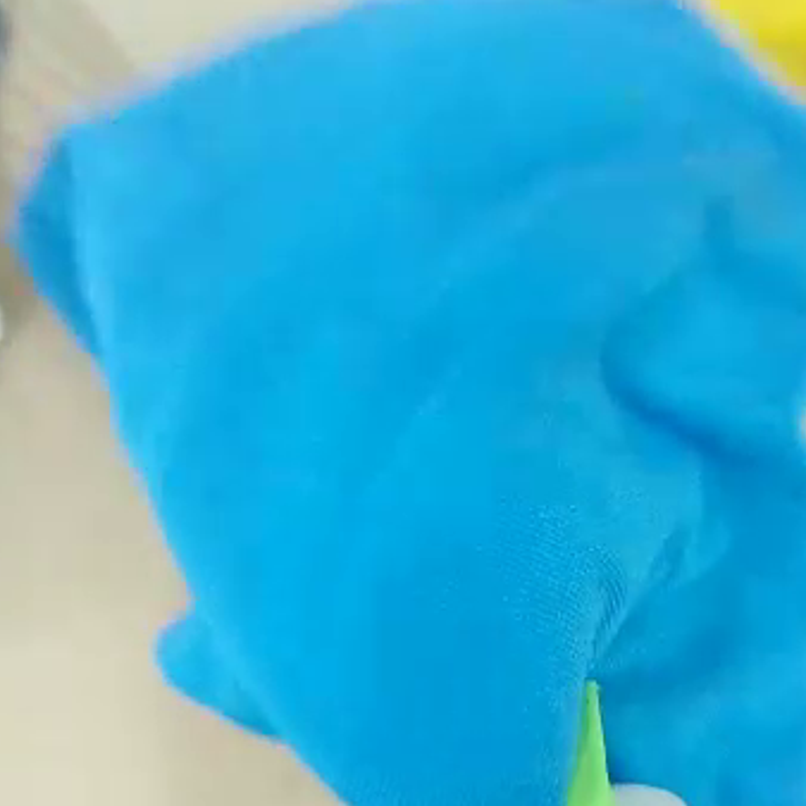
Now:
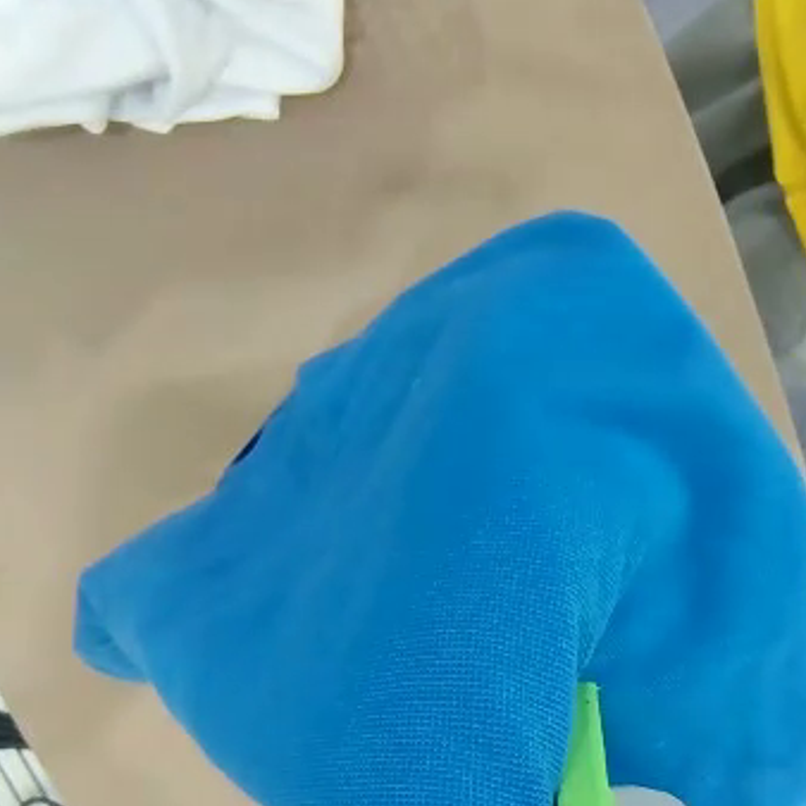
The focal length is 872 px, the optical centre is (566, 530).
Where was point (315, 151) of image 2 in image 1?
[47, 408]
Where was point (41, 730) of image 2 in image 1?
out of view
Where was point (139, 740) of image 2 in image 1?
out of view
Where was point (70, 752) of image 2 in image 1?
out of view
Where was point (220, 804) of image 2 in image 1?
out of view
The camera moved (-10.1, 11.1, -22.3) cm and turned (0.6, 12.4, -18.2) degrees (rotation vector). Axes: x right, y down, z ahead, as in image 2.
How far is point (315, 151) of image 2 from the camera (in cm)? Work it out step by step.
In image 1: (47, 408)
Lens distortion: too large to triangulate
Depth by eye ≈ 49.5 cm
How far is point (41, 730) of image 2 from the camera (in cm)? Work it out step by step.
In image 1: out of view, so can't triangulate
Depth by eye ≈ 53.0 cm
